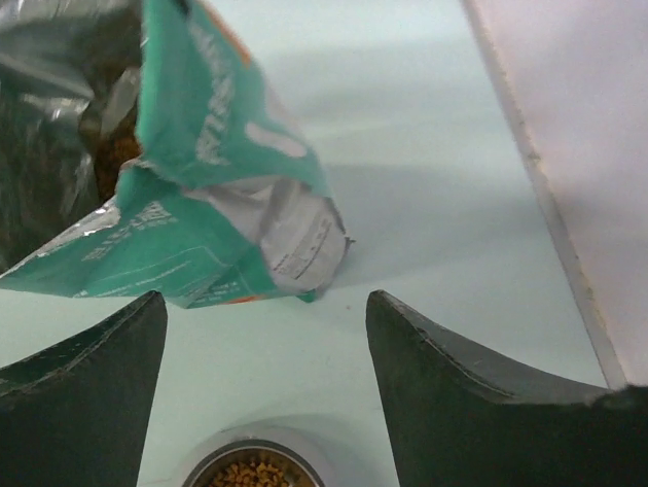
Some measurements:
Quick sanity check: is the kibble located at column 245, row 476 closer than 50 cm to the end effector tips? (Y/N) Y
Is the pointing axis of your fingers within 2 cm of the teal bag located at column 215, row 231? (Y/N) N
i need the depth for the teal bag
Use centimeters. 21.3 cm
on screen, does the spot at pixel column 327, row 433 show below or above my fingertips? below
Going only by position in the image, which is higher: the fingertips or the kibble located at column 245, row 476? the fingertips
